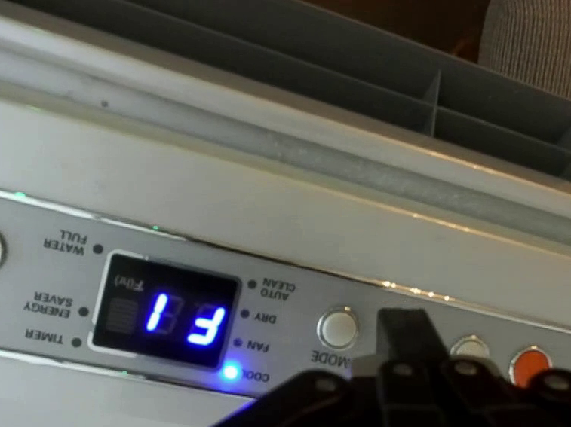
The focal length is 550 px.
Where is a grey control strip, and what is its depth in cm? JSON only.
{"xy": [16, 271], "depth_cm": 16.7}
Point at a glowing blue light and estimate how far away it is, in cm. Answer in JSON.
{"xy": [230, 371], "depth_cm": 18.6}
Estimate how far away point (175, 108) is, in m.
0.18
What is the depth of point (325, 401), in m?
0.11
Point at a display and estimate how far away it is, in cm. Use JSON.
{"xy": [166, 310], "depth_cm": 17.8}
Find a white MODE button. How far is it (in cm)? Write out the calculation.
Location: (337, 329)
Endpoints: (334, 309), (341, 350)
Size in pixels = sqrt((341 - 334)**2 + (350 - 309)**2) = 42 px
Actual size ~ 1.5 cm
Distance = focal length * actual size / size in pixels = 550 * 1.5 / 42 = 19.6 cm
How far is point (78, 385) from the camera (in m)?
0.18
